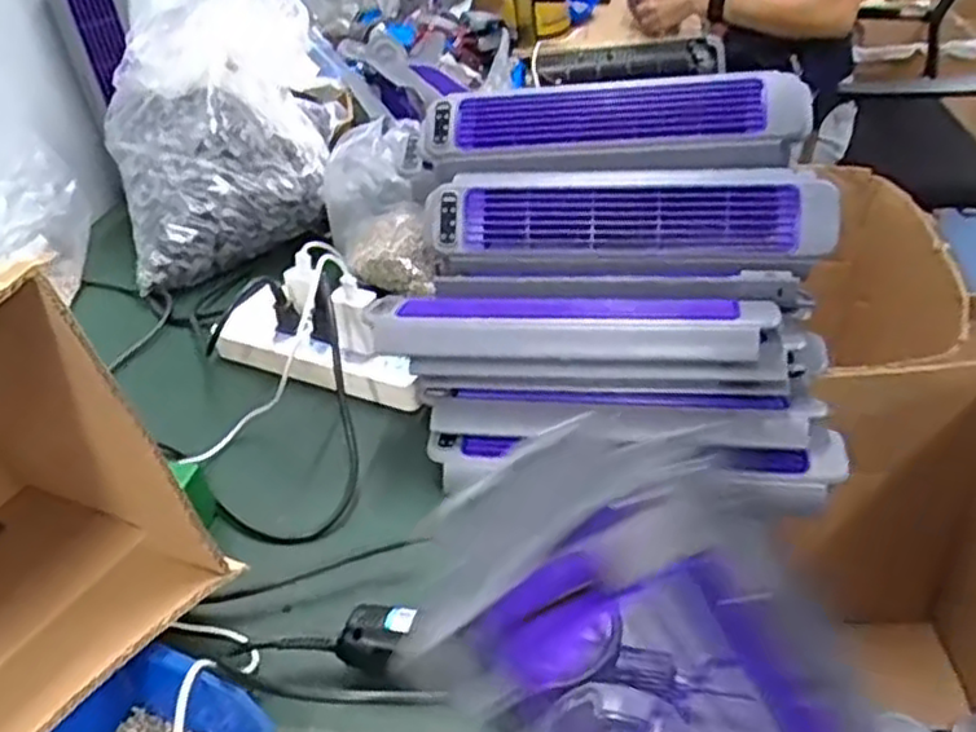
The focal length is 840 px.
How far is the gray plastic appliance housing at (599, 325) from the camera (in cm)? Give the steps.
Endpoints: (368, 322), (778, 325)
Real size: about 30.3 cm
Size in the image = sqrt((778 - 368)^2 + (325 - 322)^2) = 410 px
Depth = focal length * real size / size in the image = 840 * 30.3 / 410 = 62.1 cm
